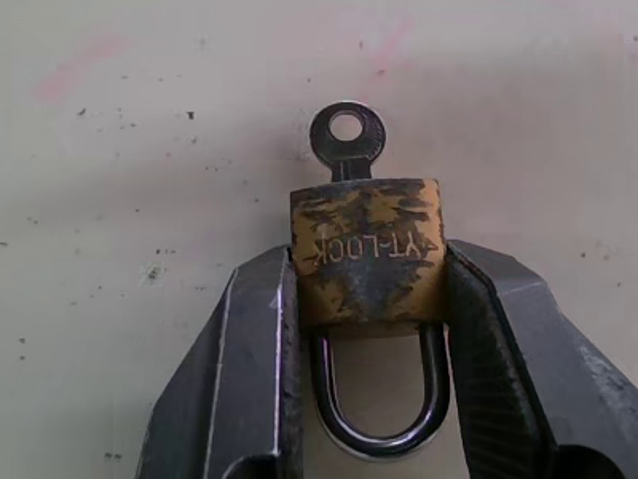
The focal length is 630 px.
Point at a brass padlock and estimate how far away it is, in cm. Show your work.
Location: (369, 237)
Endpoints: (364, 106), (376, 459)
Size in pixels = √((376 − 364)² + (459 − 106)²) = 353 px
Physical size ≈ 5.6 cm
Depth = focal length × physical size / size in pixels = 630 × 5.6 / 353 = 10.0 cm
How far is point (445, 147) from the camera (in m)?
0.12
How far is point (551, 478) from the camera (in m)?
0.06
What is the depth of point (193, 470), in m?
0.06
